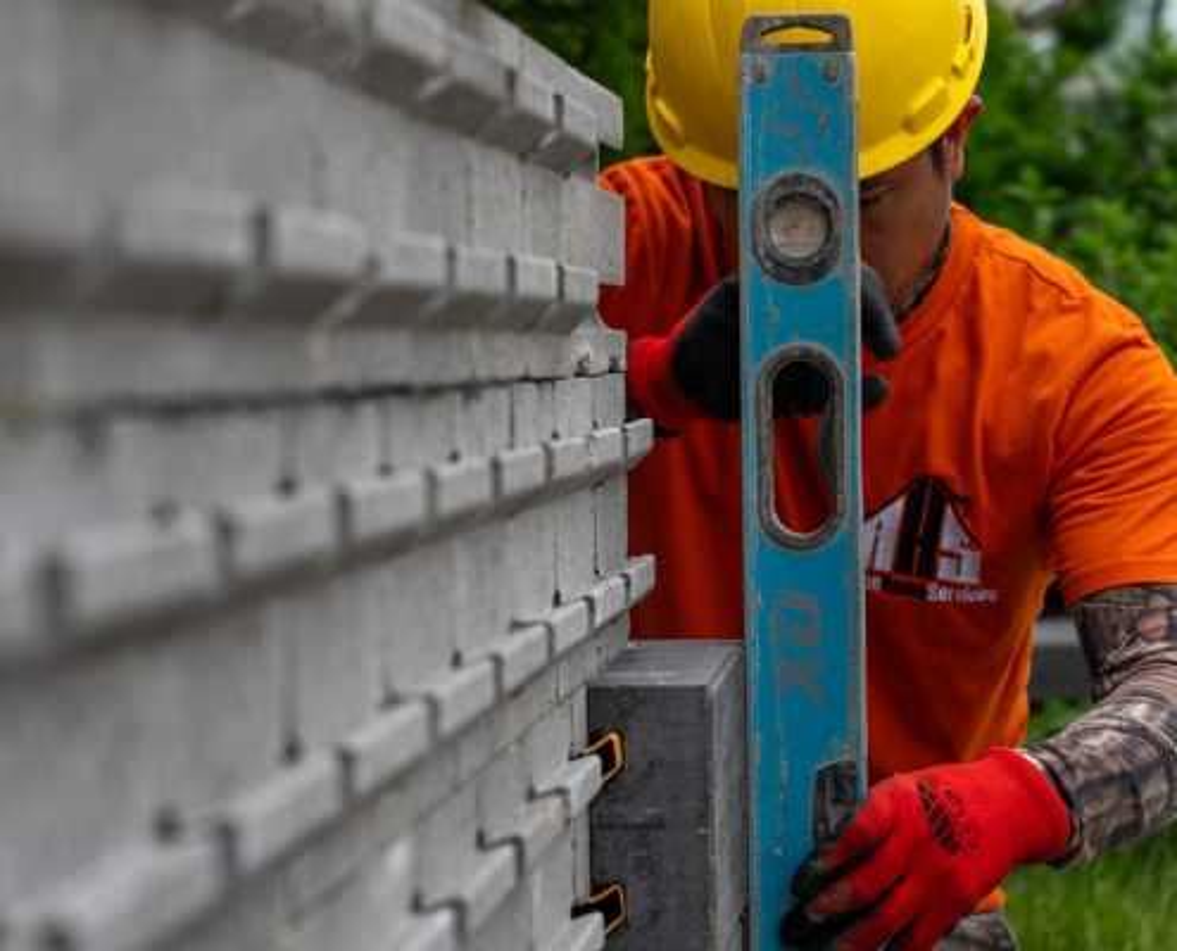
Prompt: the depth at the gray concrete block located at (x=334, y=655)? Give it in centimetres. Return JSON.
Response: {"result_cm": 79.6}

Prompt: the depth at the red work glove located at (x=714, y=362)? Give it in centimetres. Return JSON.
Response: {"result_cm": 125.1}

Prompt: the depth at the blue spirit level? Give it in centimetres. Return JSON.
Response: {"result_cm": 108.6}

